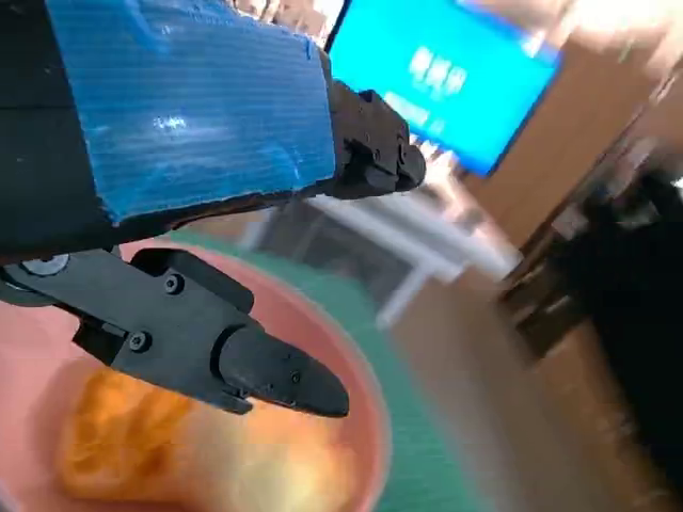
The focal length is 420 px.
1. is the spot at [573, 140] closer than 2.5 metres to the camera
no
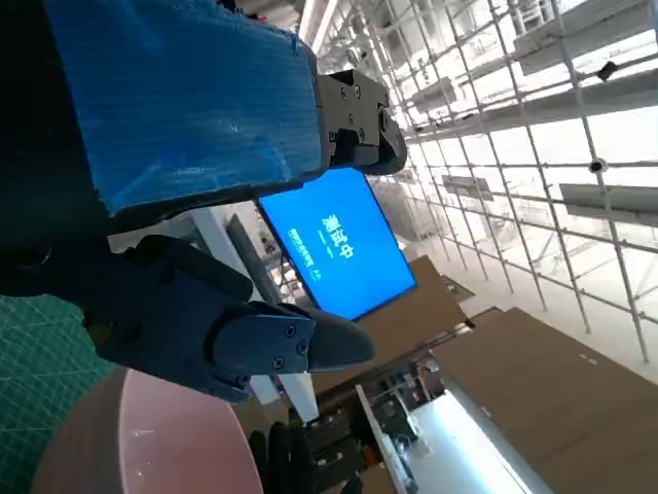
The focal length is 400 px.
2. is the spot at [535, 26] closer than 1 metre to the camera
no
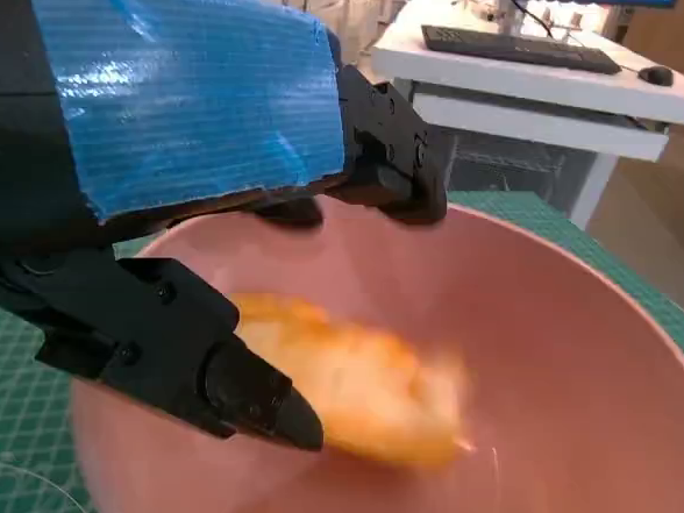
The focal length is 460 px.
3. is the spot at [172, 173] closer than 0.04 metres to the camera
no
